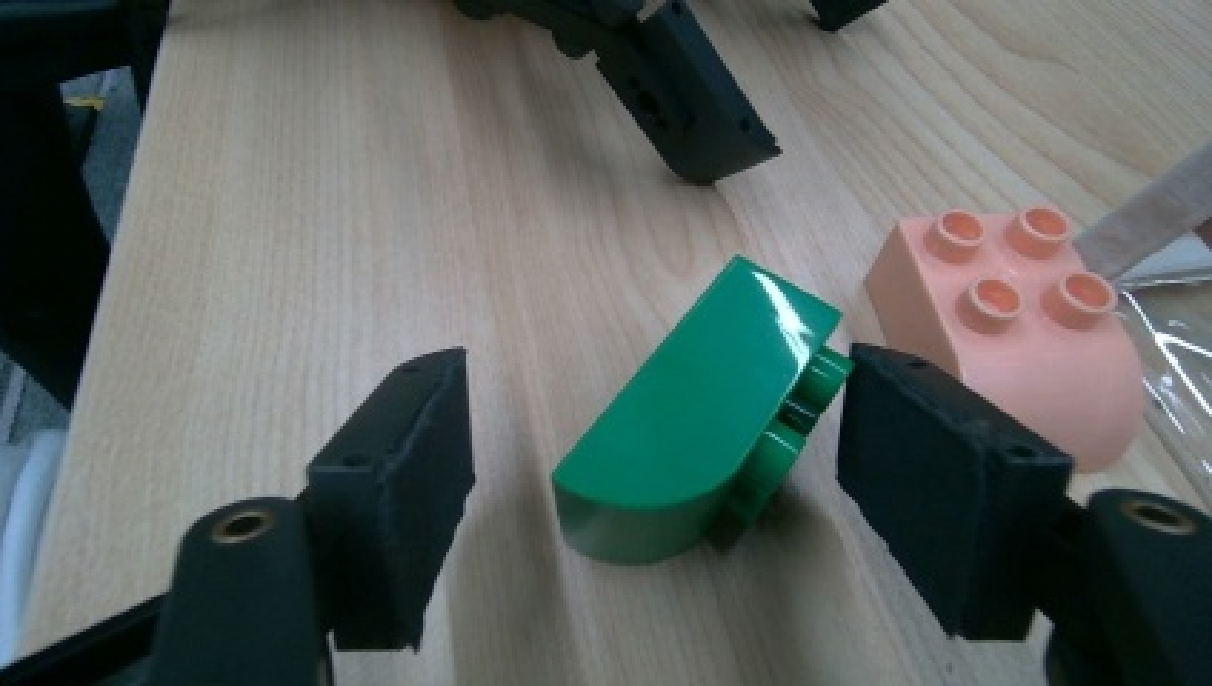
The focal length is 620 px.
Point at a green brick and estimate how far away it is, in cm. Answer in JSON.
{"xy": [701, 415], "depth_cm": 8.6}
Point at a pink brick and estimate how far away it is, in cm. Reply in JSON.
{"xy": [1007, 335], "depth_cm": 10.6}
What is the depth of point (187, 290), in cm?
13.7
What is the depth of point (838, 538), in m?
0.108
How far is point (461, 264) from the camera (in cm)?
14.0
